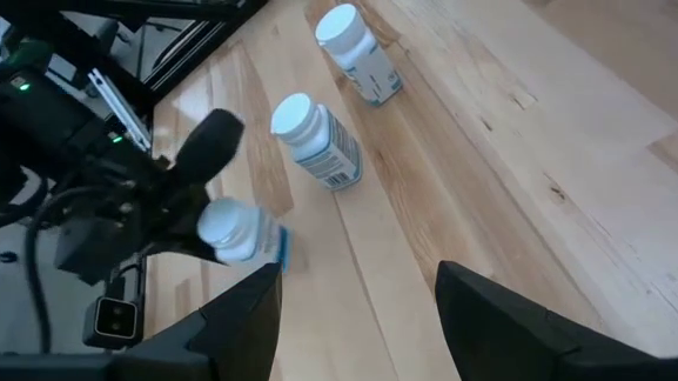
Input: Can you tell whether the tiny bottle at column 246, row 235 is broader than 100 millimetres? Answer in JSON.
Output: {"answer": false}
Input: Tell me how far into the scene the tiny bottle at column 246, row 235 sits, measured from the camera. Answer in millimeters. Roughly is fine. Answer in JSON.
Output: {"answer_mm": 299}
Input: What's the depth to the small white-capped bottle at column 346, row 37, in millimeters? Roughly is fine. Answer in JSON.
Output: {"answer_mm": 315}
